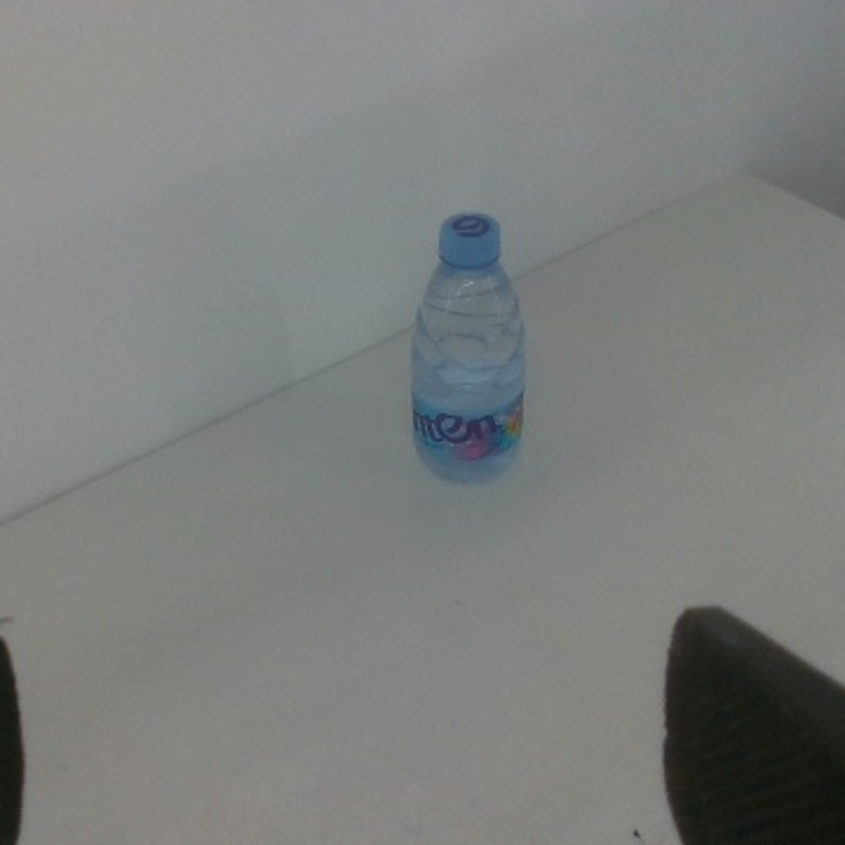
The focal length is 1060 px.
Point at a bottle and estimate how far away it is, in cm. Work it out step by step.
Location: (468, 327)
Opposite edges: (411, 348), (524, 348)
Apparent size = 524 − 411 = 113 px
True size ≈ 6.2 cm
Distance = focal length × true size / apparent size = 1060 × 6.2 / 113 = 58.2 cm
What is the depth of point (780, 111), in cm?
85.9
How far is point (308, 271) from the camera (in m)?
0.67
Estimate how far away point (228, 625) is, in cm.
58.0
